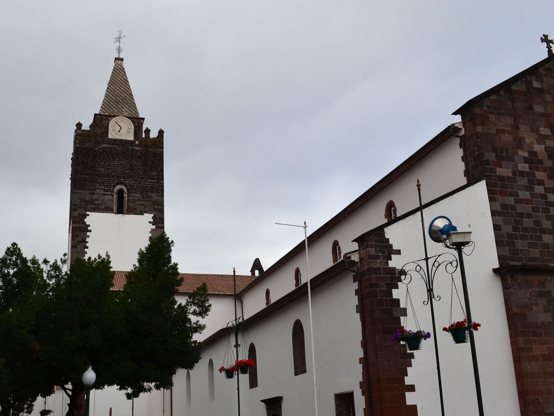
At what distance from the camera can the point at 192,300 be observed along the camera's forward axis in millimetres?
22042

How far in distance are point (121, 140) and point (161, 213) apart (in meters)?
6.25

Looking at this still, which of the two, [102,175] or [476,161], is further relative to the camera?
[102,175]

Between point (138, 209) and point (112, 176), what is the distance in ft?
10.0

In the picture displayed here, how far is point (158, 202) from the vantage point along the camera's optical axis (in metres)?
45.4

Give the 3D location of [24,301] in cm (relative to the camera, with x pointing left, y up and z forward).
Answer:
(951, -351, 2365)

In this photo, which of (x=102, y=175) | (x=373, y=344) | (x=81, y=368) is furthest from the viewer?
(x=102, y=175)

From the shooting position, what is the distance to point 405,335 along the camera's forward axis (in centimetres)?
1456

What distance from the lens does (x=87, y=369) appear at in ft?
61.9

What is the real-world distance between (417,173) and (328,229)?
7.30m

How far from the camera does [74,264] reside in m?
21.4

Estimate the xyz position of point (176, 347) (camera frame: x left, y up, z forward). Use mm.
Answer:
(3317, -4600, 20899)

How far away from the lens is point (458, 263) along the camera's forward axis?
56.3 feet

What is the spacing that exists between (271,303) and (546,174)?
39.7 ft

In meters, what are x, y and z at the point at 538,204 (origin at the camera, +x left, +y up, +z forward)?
(-7.49, 0.09, 18.66)

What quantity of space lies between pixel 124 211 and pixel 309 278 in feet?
87.3

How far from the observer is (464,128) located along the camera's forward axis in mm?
19094

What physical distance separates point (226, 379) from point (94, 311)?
10.9m

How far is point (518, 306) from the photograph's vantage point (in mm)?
16835

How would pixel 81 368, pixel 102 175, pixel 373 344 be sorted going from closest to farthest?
pixel 373 344
pixel 81 368
pixel 102 175

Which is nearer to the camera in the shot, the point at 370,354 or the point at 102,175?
the point at 370,354

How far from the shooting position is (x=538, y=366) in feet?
53.7

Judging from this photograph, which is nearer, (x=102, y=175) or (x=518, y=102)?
(x=518, y=102)
